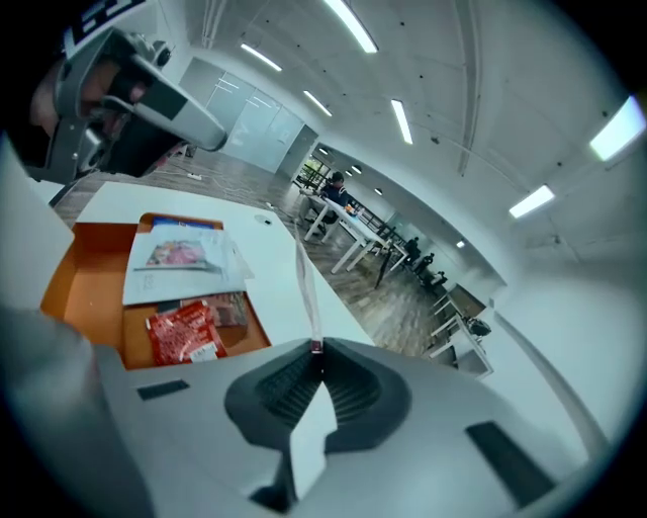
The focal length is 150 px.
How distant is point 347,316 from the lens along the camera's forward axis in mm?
392

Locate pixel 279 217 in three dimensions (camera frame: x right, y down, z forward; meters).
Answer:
(-0.820, -0.820, 2.608)

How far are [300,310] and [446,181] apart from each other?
4743 mm

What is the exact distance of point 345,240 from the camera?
382.7cm

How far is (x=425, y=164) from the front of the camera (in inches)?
129.96

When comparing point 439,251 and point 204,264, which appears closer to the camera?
point 204,264

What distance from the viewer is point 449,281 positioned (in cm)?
442.5

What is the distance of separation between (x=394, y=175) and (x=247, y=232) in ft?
15.717

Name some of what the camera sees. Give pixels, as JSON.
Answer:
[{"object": "tray", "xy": [87, 303]}]

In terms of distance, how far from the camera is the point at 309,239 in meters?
2.543

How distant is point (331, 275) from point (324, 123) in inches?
234.88

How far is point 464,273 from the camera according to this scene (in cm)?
406.0

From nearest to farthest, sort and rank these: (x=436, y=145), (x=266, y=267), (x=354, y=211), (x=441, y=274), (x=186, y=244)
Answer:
(x=186, y=244) → (x=266, y=267) → (x=354, y=211) → (x=436, y=145) → (x=441, y=274)

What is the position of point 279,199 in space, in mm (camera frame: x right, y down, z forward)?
(-1056, -1451, 3289)

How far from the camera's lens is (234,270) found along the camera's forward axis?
0.156m

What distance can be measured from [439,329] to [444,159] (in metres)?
4.164

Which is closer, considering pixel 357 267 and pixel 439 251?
pixel 357 267

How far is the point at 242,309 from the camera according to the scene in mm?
147
